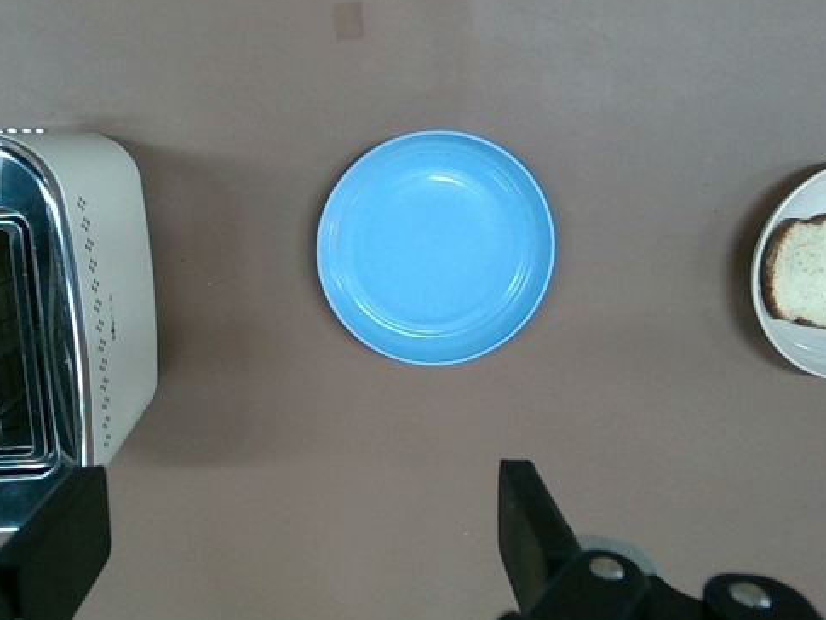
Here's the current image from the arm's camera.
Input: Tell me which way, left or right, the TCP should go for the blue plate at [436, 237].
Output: Right.
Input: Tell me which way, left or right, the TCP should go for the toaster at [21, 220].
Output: Left.
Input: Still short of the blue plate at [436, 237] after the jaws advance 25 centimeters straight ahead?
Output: Yes.
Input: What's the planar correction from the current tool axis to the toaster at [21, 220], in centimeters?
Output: 17.8 centimeters left / 4.8 centimeters up.
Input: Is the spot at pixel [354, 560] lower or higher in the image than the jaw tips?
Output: Lower.
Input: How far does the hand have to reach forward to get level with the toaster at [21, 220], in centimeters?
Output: 21.7 centimeters.
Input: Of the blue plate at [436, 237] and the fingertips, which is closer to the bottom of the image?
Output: The fingertips.
